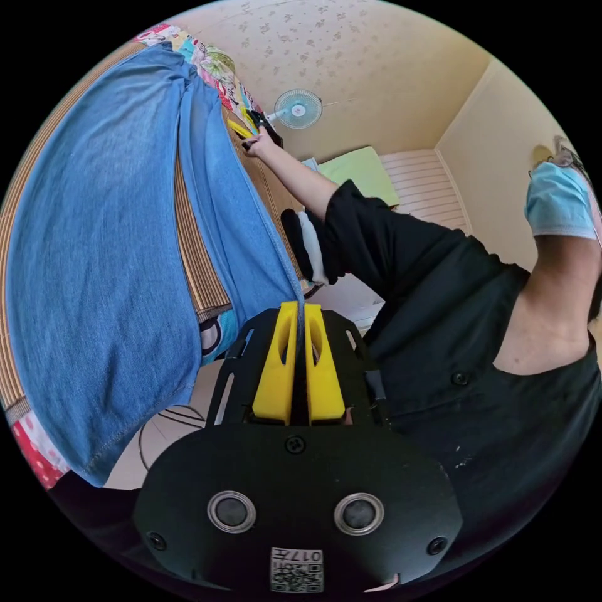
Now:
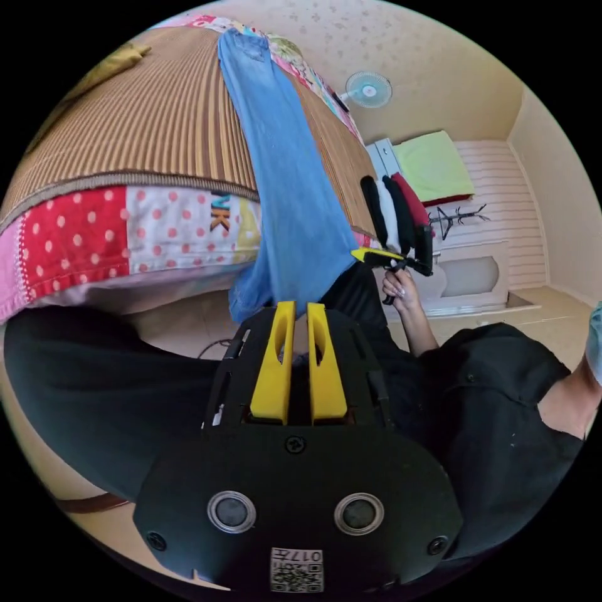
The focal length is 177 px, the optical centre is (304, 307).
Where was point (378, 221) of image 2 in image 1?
[301, 258]
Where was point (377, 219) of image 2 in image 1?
[300, 256]
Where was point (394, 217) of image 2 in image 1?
[318, 249]
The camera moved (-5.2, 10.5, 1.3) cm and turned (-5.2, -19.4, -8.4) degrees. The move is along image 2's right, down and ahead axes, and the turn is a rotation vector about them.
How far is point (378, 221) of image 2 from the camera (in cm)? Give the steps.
In image 1: (301, 258)
Lens distortion: too large to triangulate
Depth ≈ 69.0 cm
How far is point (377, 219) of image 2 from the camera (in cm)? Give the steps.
In image 1: (300, 256)
Lens distortion: too large to triangulate
Depth ≈ 68.8 cm
